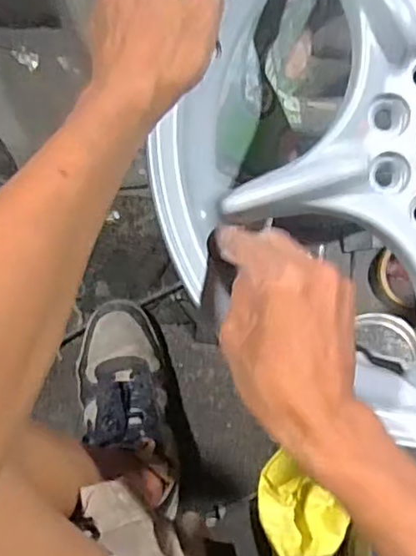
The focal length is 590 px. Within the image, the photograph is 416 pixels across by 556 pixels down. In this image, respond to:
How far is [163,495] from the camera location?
23.80 inches

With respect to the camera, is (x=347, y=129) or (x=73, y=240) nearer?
(x=73, y=240)

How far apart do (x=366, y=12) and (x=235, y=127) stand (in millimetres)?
126

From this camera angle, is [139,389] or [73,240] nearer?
[73,240]

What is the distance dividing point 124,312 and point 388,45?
40.6cm

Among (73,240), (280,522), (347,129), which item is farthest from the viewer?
(280,522)

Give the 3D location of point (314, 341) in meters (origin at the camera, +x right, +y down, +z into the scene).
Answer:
(0.059, 0.036, 0.318)

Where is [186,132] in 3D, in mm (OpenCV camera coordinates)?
(-13, -93, 397)

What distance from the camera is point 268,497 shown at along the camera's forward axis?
64.2 cm

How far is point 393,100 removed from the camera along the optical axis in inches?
16.18

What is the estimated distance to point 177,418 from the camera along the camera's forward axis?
0.69 metres

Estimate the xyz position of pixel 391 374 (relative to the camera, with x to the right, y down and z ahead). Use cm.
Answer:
(13.8, 7.3, 42.7)

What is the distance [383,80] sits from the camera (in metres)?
0.40

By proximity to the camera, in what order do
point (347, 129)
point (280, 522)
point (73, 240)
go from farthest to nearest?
point (280, 522) → point (347, 129) → point (73, 240)

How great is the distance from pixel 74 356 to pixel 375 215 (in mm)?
427

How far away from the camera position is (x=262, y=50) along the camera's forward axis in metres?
0.48

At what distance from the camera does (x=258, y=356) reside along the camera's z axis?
322 millimetres

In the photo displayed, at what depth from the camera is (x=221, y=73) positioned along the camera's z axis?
423 mm

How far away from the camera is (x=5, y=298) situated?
230 millimetres

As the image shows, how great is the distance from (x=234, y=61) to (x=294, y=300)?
206 mm

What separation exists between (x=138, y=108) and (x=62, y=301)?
0.383 feet

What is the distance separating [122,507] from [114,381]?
209mm
